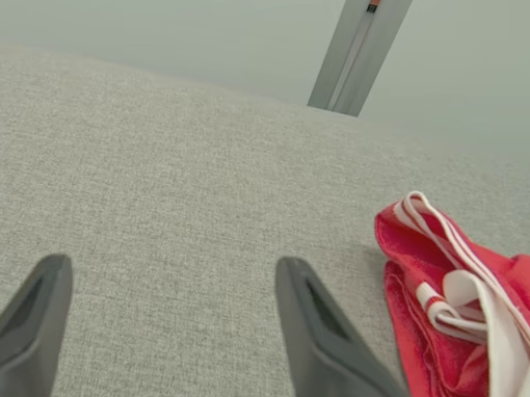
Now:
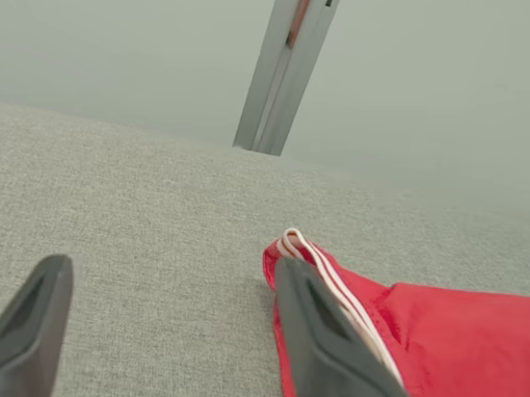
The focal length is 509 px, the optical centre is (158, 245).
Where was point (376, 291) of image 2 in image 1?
[499, 261]
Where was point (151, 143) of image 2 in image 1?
[239, 102]
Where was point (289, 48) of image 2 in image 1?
[376, 5]
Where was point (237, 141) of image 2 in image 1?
[312, 105]
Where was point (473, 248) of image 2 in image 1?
out of view
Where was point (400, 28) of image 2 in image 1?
out of view
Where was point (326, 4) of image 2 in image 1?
out of view
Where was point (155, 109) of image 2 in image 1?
[228, 69]
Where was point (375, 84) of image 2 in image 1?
[467, 46]
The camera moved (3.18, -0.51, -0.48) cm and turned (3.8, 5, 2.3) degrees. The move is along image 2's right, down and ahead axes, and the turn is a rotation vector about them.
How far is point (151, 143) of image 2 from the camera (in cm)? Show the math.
Match in image 1: (239, 102)
Lens distortion: small
Corrected for the turn = (239, 102) rotated by (-3.8, -5, -2.3) degrees = (188, 137)
Disparity in x = 188 - 151 = 37 px
Pixels from centre = 188 - 158 = 30 px
Depth = (focal length × move right - pixels from centre × move ahead) / disparity = (509 × 3.18 - 30 × (-0.48)) / 37 = (1618.62 - (-14.4)) / 37 = 1633.02 / 37 = 44.1 cm
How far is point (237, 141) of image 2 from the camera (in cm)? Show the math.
Match in image 1: (312, 105)
Lens distortion: small
Corrected for the turn = (312, 105) rotated by (-3.8, -5, -2.3) degrees = (258, 138)
Disparity in x = 258 - 237 = 21 px
Pixels from centre = 258 - 158 = 100 px
Depth = (focal length × move right - pixels from centre × move ahead) / disparity = (509 × 3.18 - 100 × (-0.48)) / 21 = (1618.62 - (-48)) / 21 = 1666.62 / 21 = 79.4 cm
